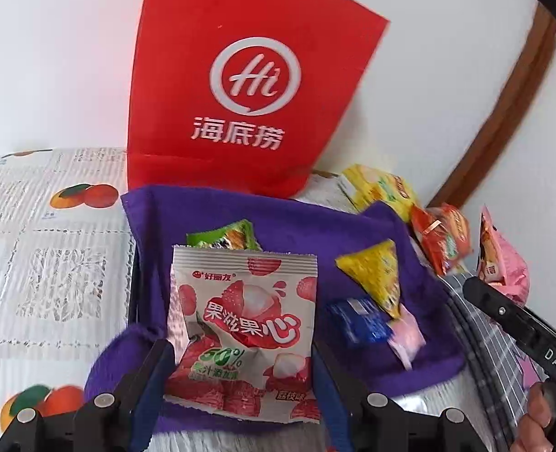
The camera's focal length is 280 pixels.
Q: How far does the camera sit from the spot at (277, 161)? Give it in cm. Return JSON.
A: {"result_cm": 32.5}
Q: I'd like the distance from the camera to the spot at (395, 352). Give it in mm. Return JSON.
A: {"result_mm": 235}
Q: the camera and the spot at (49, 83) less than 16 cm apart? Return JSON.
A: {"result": false}
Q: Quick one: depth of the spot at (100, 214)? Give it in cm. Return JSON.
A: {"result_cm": 25.0}
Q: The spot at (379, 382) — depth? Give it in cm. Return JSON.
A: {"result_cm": 18.4}
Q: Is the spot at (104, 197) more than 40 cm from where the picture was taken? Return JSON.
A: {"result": false}
